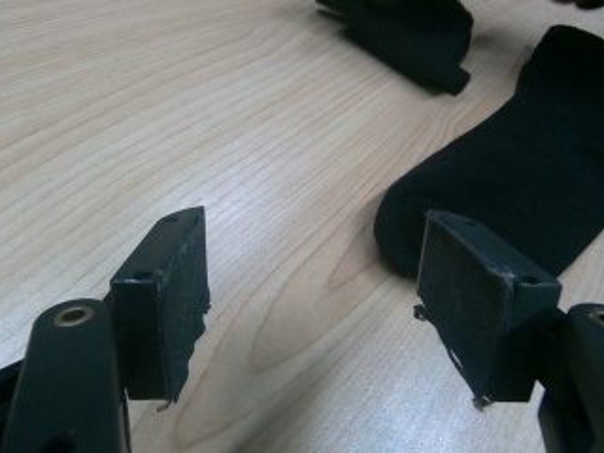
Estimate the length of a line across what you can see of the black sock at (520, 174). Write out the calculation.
Actual size ≈ 7.7 cm
Opposite edges: (474, 128), (589, 243)
Apparent size = √((589 - 474)² + (243 - 128)²) = 163 px
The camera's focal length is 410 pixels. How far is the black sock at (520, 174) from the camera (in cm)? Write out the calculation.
Depth = focal length · actual size / apparent size = 410 · 7.7 / 163 = 19.4 cm
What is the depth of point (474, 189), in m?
0.172
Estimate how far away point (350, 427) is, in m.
0.117
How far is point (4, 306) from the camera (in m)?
0.117
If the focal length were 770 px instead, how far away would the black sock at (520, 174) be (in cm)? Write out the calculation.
Depth = focal length · actual size / apparent size = 770 · 7.7 / 163 = 36.4 cm
